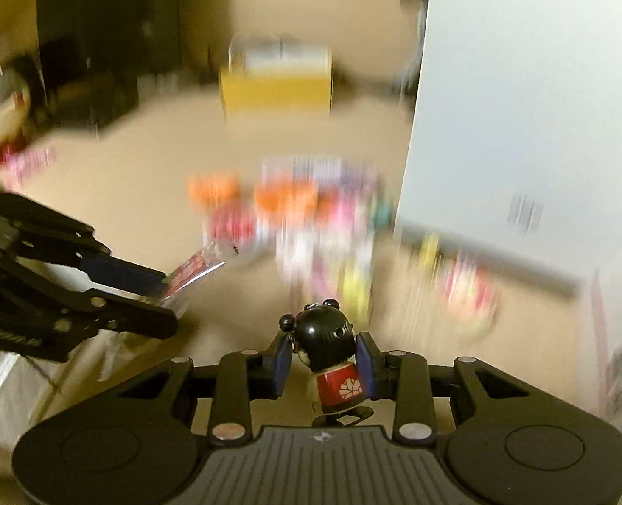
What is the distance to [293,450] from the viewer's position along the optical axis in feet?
0.167

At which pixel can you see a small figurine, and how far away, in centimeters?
(329, 338), 12.0 centimeters

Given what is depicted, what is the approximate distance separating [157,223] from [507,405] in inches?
14.68

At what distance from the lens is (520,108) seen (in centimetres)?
15.7

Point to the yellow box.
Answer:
(276, 79)

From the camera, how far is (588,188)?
16.4cm

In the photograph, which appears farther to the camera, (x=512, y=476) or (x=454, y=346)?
(x=454, y=346)

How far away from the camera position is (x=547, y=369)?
187 mm

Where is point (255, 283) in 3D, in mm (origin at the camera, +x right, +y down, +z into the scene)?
(-48, 26, 271)

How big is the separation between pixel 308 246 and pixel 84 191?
45.1 cm

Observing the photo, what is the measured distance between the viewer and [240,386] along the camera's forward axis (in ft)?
0.243

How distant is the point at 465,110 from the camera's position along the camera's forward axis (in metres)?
0.177

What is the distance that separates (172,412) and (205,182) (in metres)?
0.326

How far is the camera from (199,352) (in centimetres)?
23.3

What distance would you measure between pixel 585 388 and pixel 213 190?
0.408 metres

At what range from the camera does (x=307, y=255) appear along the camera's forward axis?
0.251 meters

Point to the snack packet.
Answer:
(193, 268)

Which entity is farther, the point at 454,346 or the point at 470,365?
the point at 454,346

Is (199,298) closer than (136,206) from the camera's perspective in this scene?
Yes

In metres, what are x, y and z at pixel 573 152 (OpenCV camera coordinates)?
(0.177, -0.072, 0.155)
